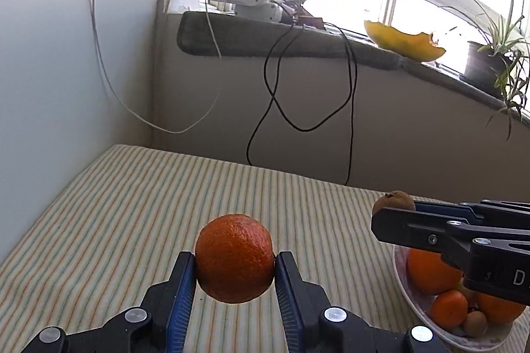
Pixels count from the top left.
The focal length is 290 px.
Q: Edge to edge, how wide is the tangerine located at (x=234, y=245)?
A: around 2.9cm
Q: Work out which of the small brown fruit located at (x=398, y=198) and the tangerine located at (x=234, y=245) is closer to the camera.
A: the tangerine
